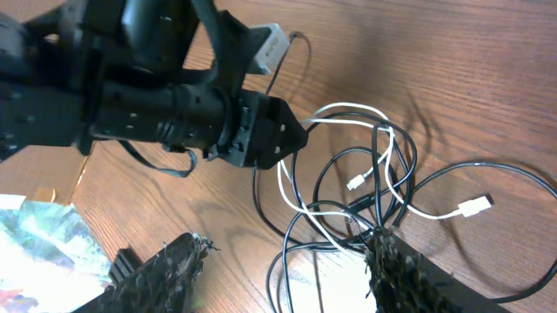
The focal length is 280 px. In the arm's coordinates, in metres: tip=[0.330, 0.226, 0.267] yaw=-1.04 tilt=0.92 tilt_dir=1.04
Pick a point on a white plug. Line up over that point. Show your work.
White plug: pixel (473, 207)
Going straight down, the gripper lands at: (410, 257)
Gap right in the picture ≈ 0.068 m
Gap up in the picture ≈ 0.048 m
Picture right, in the arm's axes = (cos(yaw), sin(yaw)) = (cos(-1.04), sin(-1.04)) = (0.506, -0.862)
Picture up, in the arm's axes = (-sin(yaw), cos(yaw)) = (0.862, 0.506)
Move = gap right × picture right + gap up × picture up = 0.068 × (0.506, -0.862) + 0.048 × (0.862, 0.506) = (0.076, -0.034) m
Goal = tip + move = (0.330, 0.226) + (0.076, -0.034) = (0.406, 0.192) m
Length of the move = √(0.076² + (-0.034)²) = 0.083 m
Lined up before the move (within 0.02 m)? 0.083 ≥ 0.02, so no
